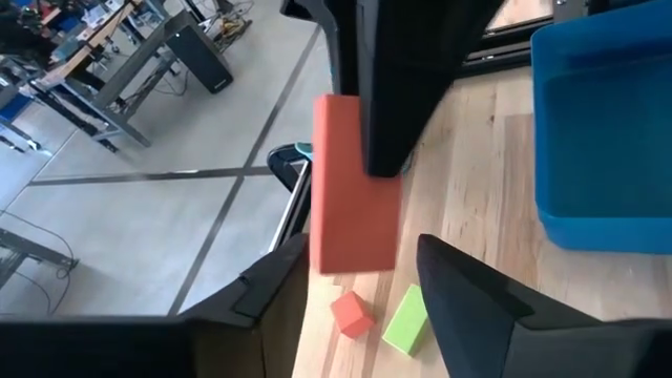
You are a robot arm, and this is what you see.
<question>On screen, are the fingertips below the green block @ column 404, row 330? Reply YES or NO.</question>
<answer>NO</answer>
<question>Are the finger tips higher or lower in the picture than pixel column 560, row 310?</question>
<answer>higher</answer>
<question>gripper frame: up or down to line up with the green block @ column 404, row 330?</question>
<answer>down</answer>
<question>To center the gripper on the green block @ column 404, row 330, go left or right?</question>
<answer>right</answer>
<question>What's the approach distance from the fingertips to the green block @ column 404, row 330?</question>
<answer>around 15.1 cm</answer>
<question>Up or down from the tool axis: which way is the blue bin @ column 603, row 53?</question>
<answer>up</answer>
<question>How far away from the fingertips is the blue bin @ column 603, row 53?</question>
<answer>around 43.1 cm</answer>
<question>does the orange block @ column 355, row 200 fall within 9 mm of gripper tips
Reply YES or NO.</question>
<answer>NO</answer>
